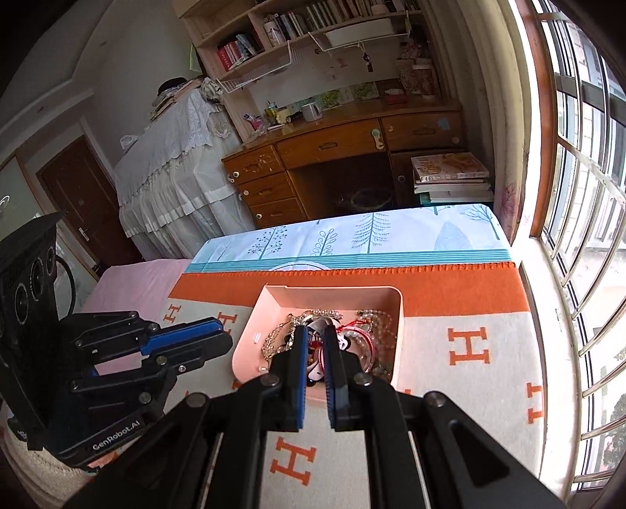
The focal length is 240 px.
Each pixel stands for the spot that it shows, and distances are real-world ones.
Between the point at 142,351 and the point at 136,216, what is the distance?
210.1 cm

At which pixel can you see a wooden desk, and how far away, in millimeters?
[333,157], 972 millimeters

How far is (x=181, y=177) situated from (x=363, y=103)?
111.8 cm

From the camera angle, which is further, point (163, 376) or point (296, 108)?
point (296, 108)

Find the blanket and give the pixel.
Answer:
[469,372]

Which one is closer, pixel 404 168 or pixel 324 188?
pixel 404 168

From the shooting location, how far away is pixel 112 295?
1.00 metres

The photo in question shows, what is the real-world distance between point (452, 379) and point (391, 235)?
23.9 centimetres

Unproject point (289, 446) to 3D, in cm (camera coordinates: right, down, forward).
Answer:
(-2.5, 18.5, 20.0)

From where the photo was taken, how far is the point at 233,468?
4.1cm

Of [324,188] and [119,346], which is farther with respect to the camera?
[324,188]

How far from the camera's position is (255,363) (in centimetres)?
27.4

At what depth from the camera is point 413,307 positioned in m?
0.27

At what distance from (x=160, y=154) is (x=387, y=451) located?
1.78 meters

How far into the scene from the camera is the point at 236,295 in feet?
1.30

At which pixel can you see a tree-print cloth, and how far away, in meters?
(352, 239), 0.394 meters

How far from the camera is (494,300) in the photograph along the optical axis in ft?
0.73

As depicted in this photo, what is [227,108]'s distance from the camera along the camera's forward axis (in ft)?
3.67

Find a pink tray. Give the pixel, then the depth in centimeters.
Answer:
(395, 298), 24.3 centimeters

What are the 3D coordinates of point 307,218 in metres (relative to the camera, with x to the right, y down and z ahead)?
(-0.036, -0.280, 1.286)

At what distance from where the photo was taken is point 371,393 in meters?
0.07
